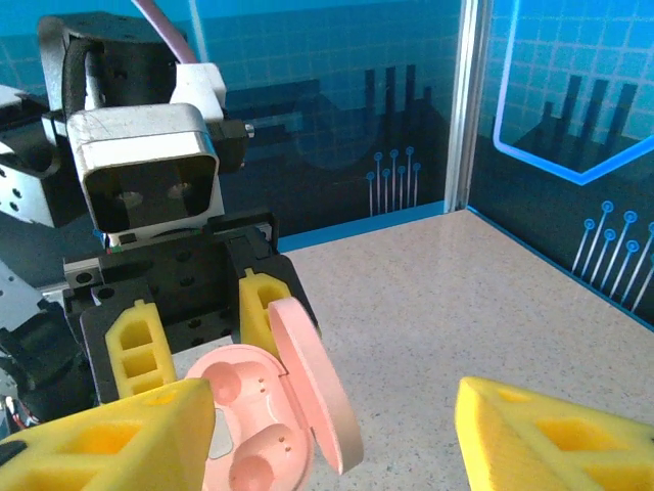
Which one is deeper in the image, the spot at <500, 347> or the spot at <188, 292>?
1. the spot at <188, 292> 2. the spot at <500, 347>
2.
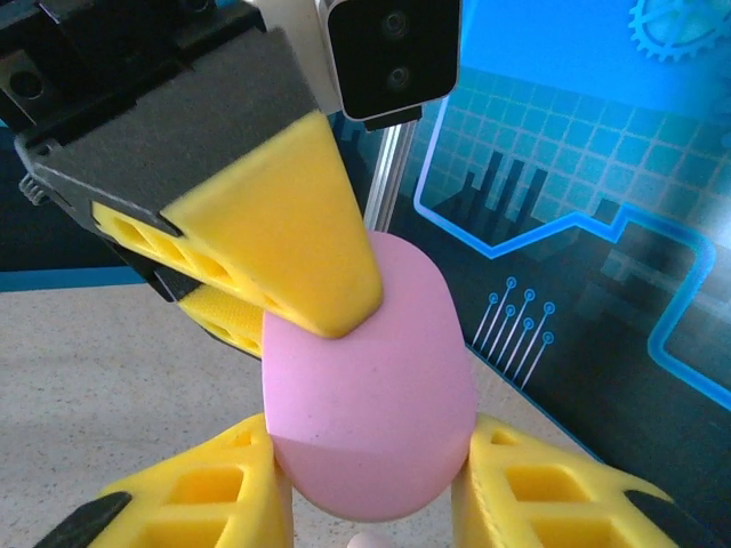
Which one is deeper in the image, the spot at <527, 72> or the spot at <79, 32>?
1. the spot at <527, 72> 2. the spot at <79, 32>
1.
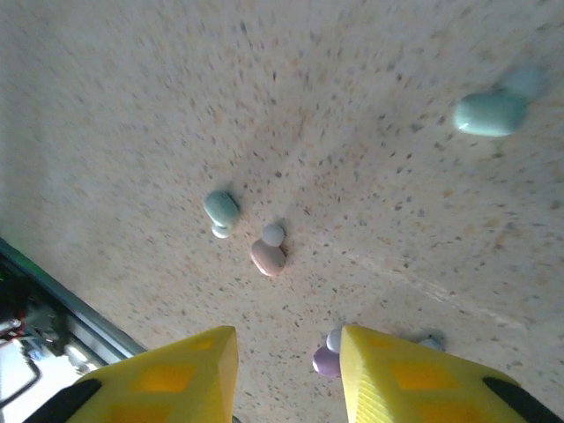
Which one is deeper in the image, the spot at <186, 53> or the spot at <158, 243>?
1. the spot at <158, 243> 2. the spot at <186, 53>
1.
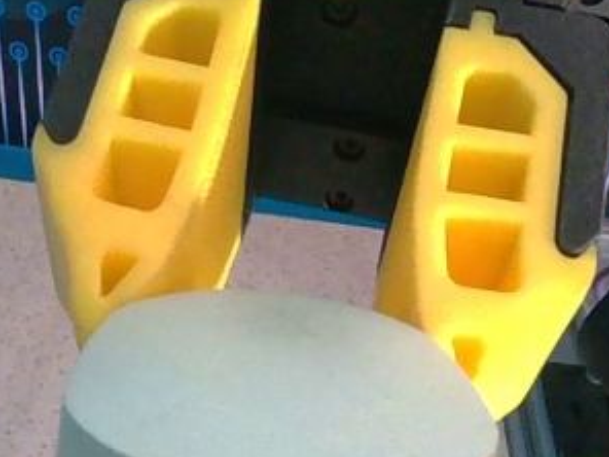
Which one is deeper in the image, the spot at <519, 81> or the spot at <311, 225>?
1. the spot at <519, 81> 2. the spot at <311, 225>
2.
